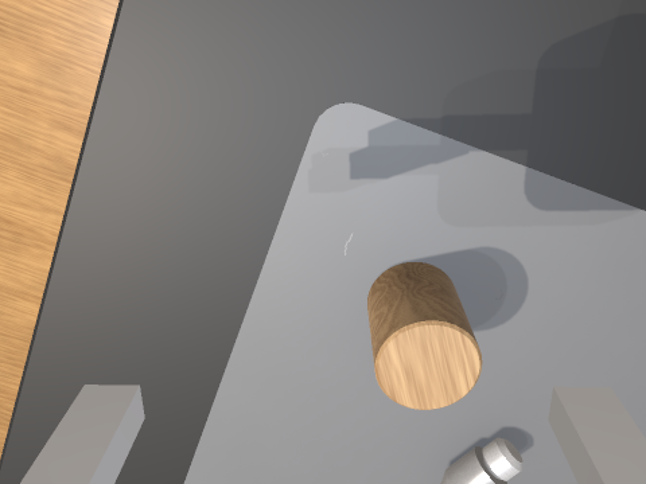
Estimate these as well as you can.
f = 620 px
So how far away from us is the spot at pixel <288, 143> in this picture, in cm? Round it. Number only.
25

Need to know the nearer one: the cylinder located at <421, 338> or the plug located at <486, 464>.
cylinder

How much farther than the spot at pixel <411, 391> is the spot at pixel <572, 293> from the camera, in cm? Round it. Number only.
4

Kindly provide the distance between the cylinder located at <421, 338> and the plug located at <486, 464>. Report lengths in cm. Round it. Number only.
11

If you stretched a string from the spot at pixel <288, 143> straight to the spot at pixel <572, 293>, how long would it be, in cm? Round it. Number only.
14

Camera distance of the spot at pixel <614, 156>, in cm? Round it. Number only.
25

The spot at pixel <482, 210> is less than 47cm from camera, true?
yes

